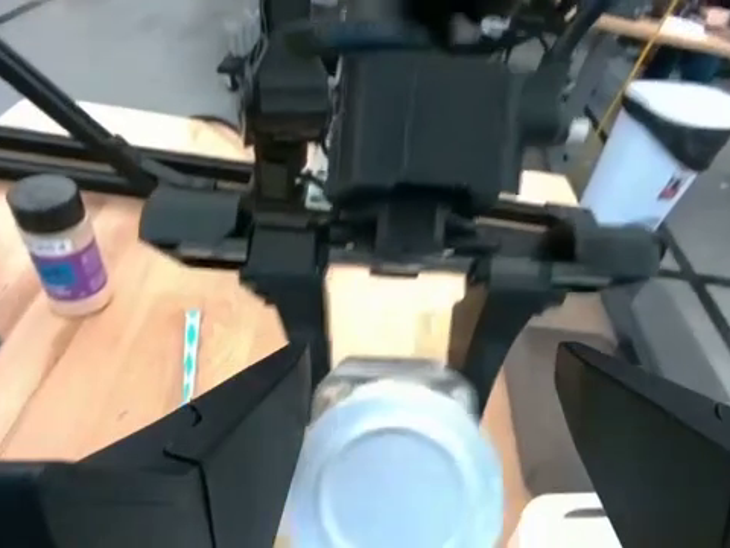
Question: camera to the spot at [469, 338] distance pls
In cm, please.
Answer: The depth is 17.6 cm.

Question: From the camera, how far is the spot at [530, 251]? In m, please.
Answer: Its depth is about 0.185 m.

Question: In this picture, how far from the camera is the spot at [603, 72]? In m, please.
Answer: Depth: 2.186 m.

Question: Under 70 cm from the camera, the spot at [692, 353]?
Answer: Yes.

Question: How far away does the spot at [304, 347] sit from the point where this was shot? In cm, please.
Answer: The depth is 10.2 cm.

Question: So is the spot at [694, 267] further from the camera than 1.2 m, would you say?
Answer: Yes.

